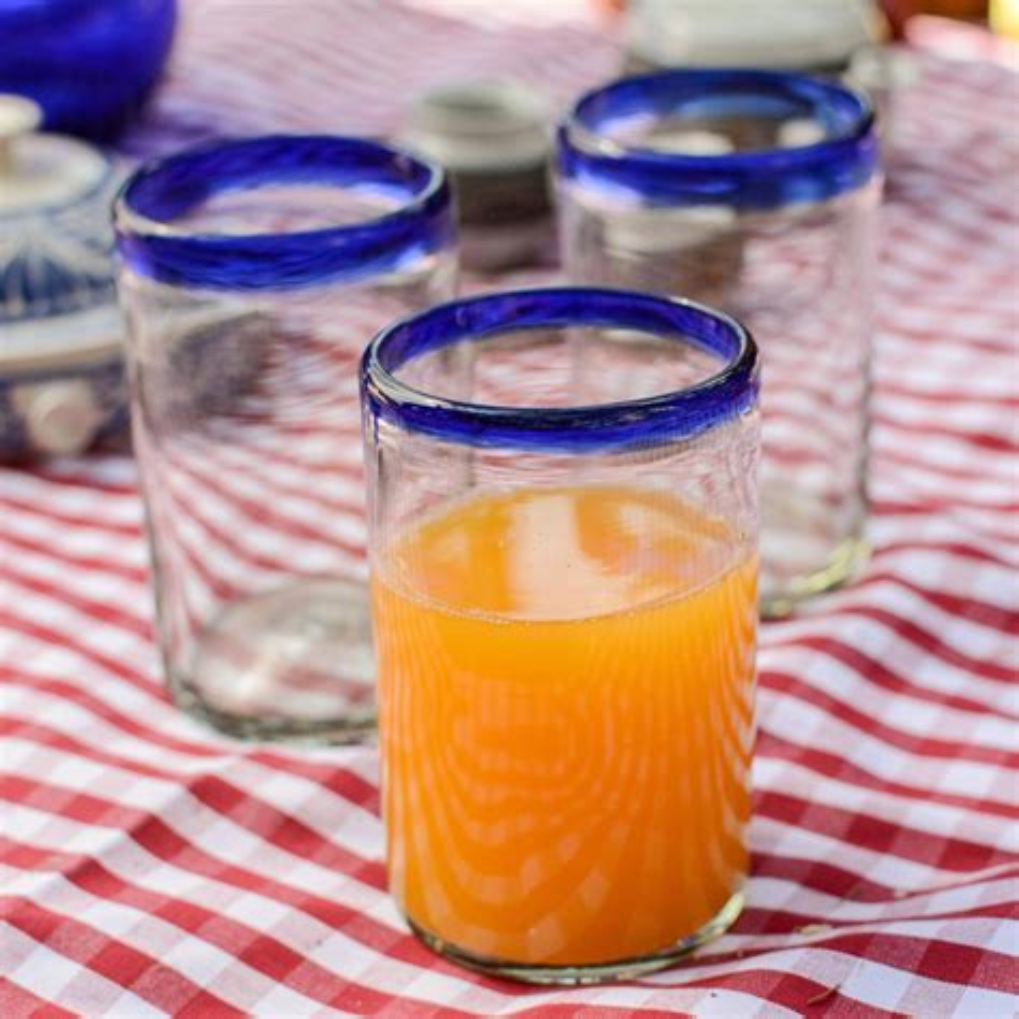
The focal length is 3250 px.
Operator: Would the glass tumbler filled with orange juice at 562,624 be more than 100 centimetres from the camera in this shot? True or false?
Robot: False
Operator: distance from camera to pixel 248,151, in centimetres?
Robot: 81.6 centimetres
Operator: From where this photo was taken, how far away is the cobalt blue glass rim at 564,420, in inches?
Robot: 25.6 inches
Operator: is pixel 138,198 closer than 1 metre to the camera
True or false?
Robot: True
